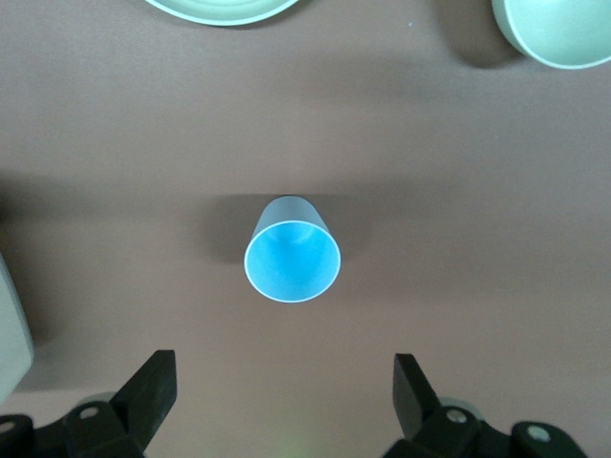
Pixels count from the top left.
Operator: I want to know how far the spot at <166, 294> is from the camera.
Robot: 0.397 m.
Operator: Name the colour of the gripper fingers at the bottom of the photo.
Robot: Black
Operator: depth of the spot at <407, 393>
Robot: 0.128 m.
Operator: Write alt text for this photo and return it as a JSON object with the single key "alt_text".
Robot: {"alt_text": "View from above of a blue cup on a plain greyish surface, with pale green dishes at the top edge and two gripper fingers at the bottom."}
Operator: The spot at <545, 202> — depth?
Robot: 0.387 m.
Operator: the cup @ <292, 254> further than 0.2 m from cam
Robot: Yes.
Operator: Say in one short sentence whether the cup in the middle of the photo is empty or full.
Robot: The cup looks empty.
